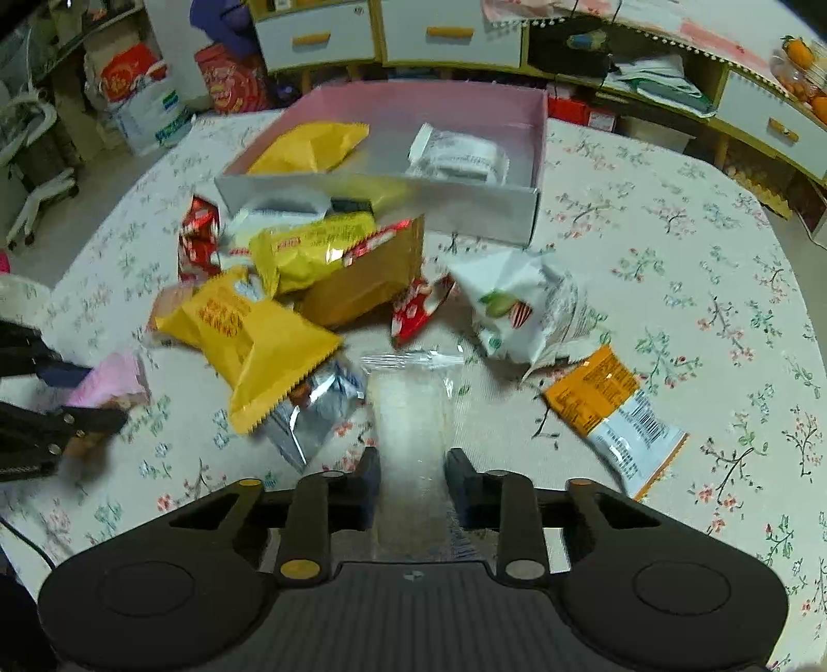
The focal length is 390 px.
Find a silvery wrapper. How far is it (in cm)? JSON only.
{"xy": [300, 425], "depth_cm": 17.4}
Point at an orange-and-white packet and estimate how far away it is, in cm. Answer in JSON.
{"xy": [601, 402], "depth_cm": 17.7}
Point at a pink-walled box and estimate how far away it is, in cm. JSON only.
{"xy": [504, 115], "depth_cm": 32.8}
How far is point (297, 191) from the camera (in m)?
0.252
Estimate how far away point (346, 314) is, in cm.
19.8
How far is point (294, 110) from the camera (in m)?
0.323
